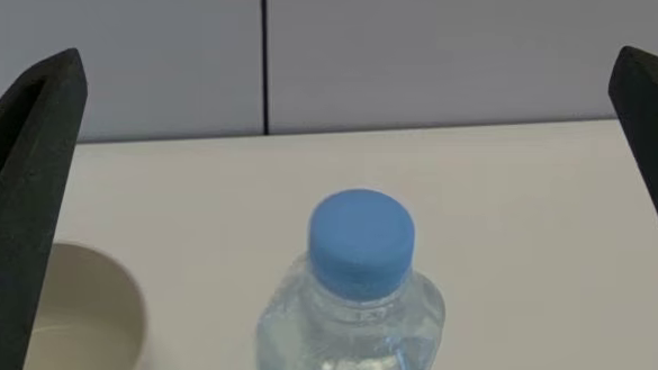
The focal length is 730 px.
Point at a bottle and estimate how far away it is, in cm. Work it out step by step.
Pixel: (350, 326)
Edges: (257, 337), (440, 337)
Apparent size = 440 - 257 = 183 px
True size ≈ 6.5 cm
Distance from the camera = focal length × true size / apparent size = 730 × 6.5 / 183 = 25.9 cm
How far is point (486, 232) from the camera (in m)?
0.467
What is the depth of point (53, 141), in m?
0.104
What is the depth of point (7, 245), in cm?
8.6
